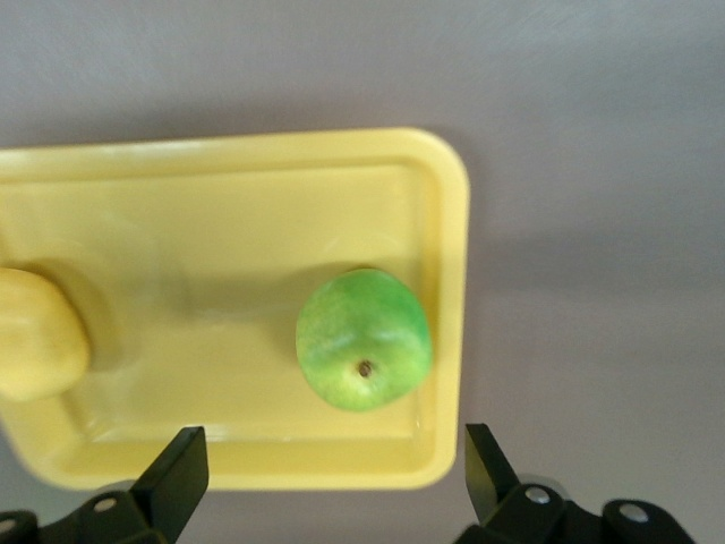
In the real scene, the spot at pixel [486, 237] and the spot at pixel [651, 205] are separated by ten centimetres, point to point.
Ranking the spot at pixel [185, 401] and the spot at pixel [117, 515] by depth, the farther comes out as the spot at pixel [185, 401].
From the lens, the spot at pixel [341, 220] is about twenty-seven centimetres away.
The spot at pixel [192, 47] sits twenty-four centimetres from the camera.
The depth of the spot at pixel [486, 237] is twenty-eight centimetres.
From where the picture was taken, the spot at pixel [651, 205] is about twenty-six centimetres away.
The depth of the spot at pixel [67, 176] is twenty-six centimetres.
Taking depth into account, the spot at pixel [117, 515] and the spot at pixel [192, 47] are twenty-three centimetres apart.
